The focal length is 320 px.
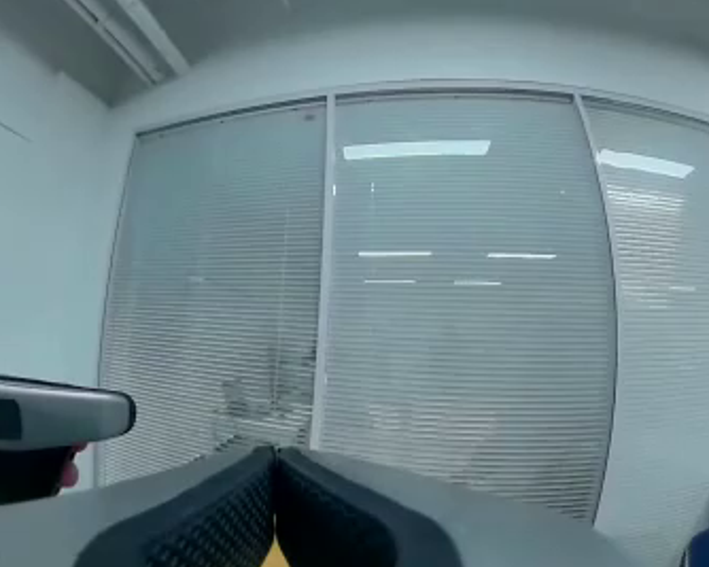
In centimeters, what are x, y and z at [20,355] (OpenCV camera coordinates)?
(-162.2, 37.4, 101.8)

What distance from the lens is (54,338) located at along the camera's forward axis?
1.225 metres

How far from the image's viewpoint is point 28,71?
3.312 feet

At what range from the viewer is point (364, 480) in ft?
0.266

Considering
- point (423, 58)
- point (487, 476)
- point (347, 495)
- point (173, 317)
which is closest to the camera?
point (347, 495)

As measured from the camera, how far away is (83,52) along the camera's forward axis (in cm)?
137.3

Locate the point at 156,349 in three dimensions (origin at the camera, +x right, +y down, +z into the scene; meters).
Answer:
(-0.871, 0.302, 1.226)

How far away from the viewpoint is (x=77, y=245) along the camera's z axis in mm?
1421

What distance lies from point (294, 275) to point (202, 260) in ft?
1.446

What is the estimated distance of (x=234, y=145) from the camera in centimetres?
147.5

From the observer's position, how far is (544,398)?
112.6 centimetres

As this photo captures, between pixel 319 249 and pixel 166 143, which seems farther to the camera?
pixel 166 143

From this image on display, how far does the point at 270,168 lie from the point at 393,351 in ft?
3.208

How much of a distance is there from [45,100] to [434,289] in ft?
7.622

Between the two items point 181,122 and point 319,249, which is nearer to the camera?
point 319,249

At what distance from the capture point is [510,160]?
1.365 metres

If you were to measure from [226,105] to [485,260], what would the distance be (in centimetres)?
150.9

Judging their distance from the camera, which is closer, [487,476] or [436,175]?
[487,476]

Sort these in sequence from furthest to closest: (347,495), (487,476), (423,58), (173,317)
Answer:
(423,58) > (173,317) > (487,476) > (347,495)

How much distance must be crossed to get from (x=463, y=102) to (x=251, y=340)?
146.9 cm

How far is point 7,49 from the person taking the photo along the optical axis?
2.788ft

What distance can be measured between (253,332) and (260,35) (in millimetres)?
1835

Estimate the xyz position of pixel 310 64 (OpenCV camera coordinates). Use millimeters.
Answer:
(-184, -1198, 1554)
